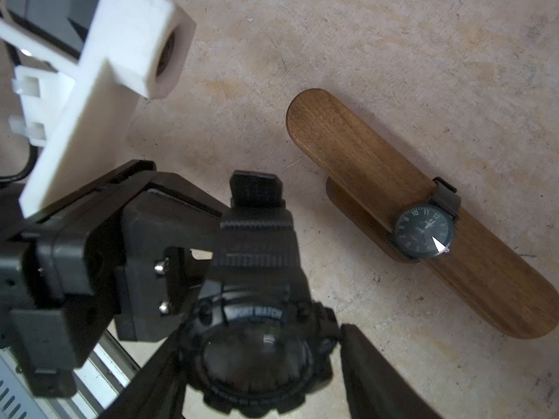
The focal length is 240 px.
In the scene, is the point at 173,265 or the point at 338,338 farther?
the point at 173,265

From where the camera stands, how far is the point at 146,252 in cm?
9.5

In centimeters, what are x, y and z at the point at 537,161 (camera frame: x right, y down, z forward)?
(29.0, -5.0, 29.8)

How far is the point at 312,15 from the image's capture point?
32.4cm

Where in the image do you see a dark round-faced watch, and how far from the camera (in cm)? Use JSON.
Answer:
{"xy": [421, 229], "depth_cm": 19.7}

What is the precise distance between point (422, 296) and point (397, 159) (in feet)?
0.508

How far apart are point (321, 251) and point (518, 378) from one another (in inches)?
8.89

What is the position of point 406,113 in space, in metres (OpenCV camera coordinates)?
(0.151, -0.108, 0.305)

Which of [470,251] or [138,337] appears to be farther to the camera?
[470,251]

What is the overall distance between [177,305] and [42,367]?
49 millimetres

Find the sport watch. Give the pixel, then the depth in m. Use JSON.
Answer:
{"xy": [250, 356], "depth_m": 0.076}

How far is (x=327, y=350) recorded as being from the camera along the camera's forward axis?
76 mm

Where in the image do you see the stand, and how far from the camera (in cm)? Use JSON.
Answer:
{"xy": [364, 156], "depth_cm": 20.9}

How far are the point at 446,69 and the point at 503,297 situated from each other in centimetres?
25.2

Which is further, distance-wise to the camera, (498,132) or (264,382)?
(498,132)

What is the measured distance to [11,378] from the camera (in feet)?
0.835

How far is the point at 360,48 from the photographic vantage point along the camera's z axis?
0.317 meters

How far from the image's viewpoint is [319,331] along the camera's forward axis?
7.4cm

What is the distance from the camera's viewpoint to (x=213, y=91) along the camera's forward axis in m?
0.309

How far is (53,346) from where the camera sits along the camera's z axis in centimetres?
7.5
